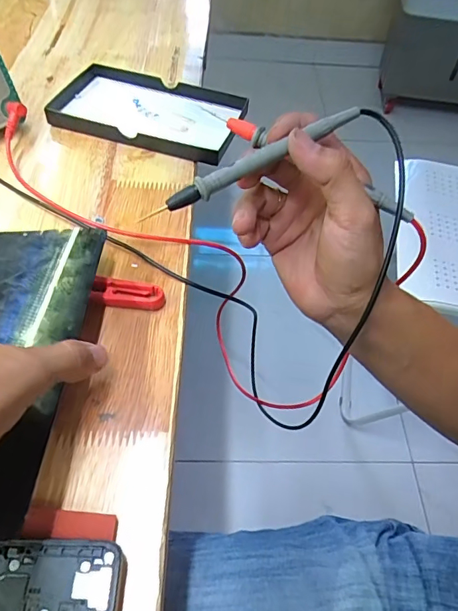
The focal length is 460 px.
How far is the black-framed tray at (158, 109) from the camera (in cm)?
45.9
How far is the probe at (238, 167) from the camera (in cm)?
26.3
